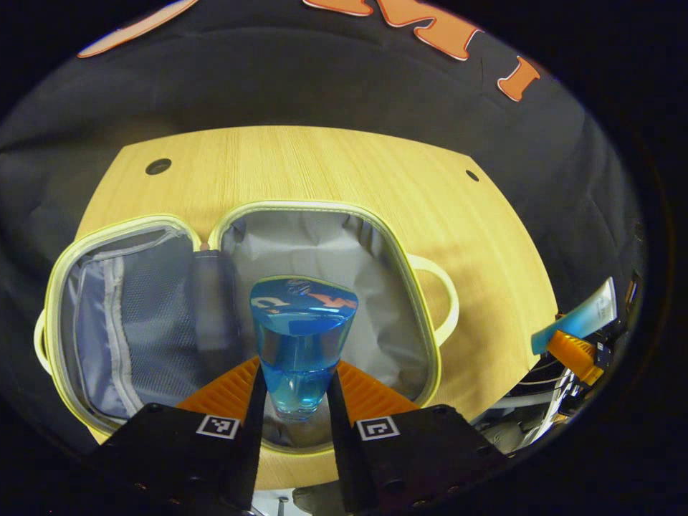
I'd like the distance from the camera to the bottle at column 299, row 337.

3.1 inches.

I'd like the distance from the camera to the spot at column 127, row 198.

10.9 inches.

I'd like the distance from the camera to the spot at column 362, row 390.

4.0 inches.

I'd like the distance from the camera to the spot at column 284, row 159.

16.1 inches.

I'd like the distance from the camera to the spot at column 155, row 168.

12.6 inches.

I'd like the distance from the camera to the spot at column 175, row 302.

8.0 inches.

